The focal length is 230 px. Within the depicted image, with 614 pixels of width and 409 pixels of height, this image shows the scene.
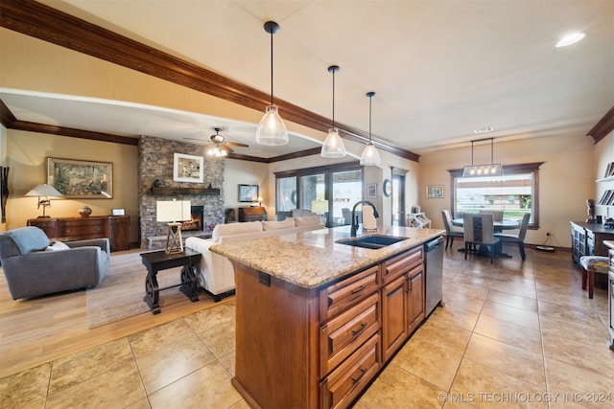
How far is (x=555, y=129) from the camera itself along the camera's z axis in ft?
16.3

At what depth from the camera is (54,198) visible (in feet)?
17.5

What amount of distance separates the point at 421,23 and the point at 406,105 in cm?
189

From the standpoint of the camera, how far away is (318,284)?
1.12m

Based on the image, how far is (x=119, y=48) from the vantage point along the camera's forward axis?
2.13m

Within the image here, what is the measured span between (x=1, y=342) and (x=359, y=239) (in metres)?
3.52

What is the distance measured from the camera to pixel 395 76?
2.82 meters

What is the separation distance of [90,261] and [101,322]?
4.02ft

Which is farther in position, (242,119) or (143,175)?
(143,175)

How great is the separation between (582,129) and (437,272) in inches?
214

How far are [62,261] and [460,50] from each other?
5403mm

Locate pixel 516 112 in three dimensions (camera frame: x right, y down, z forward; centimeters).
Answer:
(363, -160, 402)

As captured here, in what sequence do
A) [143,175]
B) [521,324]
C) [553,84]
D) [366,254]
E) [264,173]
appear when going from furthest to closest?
[264,173] → [143,175] → [553,84] → [521,324] → [366,254]

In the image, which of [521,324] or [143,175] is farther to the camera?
[143,175]

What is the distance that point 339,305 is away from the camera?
1328 mm

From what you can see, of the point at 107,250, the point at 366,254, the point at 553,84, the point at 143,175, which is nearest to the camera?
the point at 366,254

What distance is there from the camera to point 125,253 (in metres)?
5.60

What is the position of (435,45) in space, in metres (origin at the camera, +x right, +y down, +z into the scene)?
(1.24, -1.54, 2.25)

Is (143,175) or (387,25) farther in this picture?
(143,175)

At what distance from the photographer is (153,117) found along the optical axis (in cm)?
457

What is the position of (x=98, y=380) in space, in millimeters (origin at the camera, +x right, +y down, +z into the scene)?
(-1559, 1319, 1731)

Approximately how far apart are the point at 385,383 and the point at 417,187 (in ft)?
23.3

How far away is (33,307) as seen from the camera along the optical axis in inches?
111
